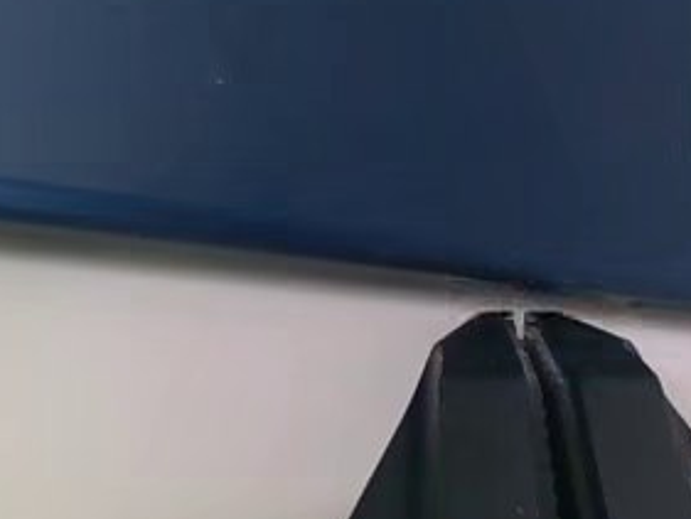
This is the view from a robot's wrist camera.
What is the direct line distance between the spot at <106, 136> and the spot at <303, 126> in inches? Number only.
0.7
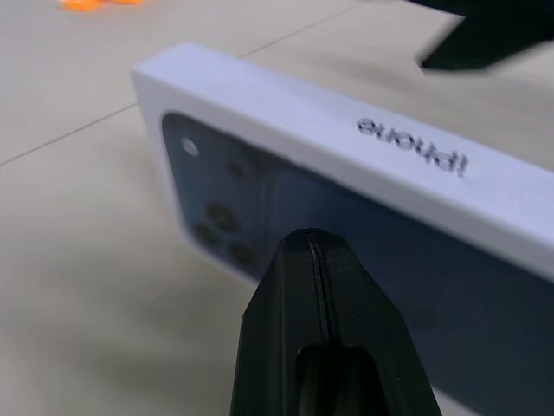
What is the direct line distance between the spot at <439, 199> and the spot at <491, 50> in inches? Number only.
3.5
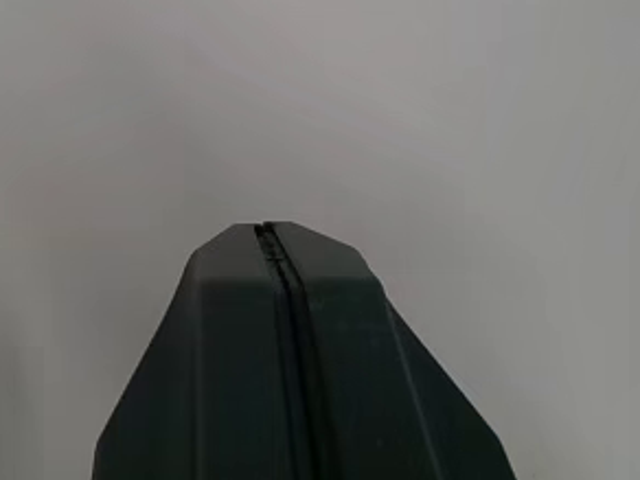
What is the direct line distance between the spot at <323, 314> and the spot at <126, 465> in inches? Number only.
0.8
